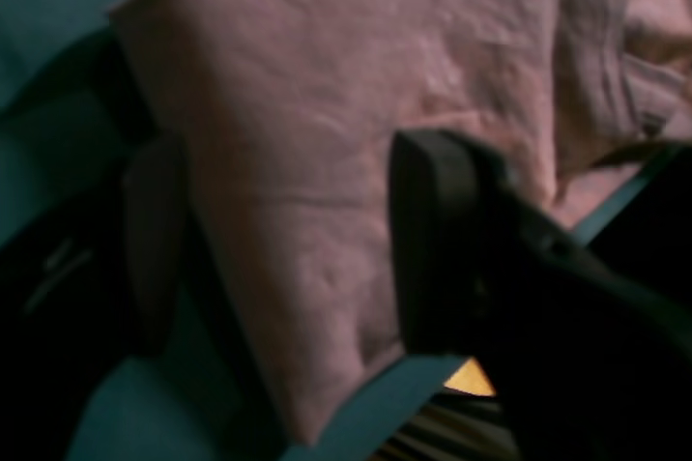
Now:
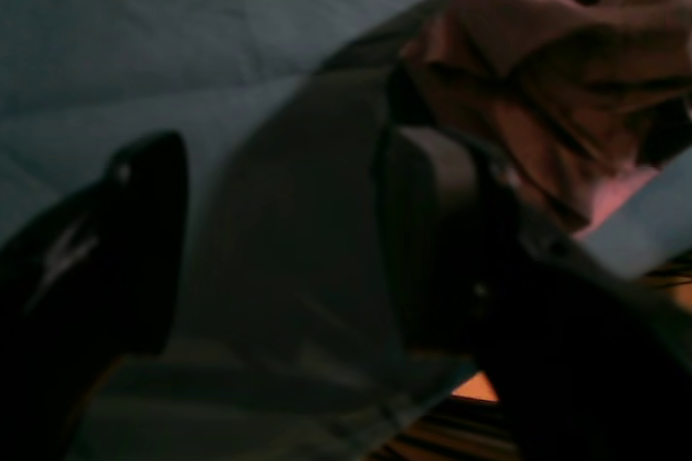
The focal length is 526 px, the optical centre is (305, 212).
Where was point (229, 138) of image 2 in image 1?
out of view
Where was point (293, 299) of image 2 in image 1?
[146, 453]
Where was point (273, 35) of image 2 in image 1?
[38, 8]
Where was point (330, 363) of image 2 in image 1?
out of view
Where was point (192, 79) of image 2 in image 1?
out of view
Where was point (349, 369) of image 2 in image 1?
out of view
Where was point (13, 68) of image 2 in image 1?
out of view
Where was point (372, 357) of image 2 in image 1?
out of view
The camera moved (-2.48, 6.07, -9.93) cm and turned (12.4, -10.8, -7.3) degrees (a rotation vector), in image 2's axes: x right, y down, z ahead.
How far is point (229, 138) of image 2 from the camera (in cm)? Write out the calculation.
In image 1: out of view, so can't triangulate
Depth by eye ≈ 25.3 cm
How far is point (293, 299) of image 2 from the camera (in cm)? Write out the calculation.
In image 1: (146, 453)
Lens distortion: small
Corrected for the turn = (146, 453) rotated by (-12.4, 10.8, 7.3) degrees = (198, 573)
Disparity in y = 573 − 299 = 274 px
Pixels from centre = 573 − 212 = 361 px
Depth = (focal length × move down − pixels from centre × move ahead) / disparity = (526 × 6.07 − 361 × (-9.93)) / 274 = (3192.82 − (-3584.73)) / 274 = 6777.55 / 274 = 24.7 cm
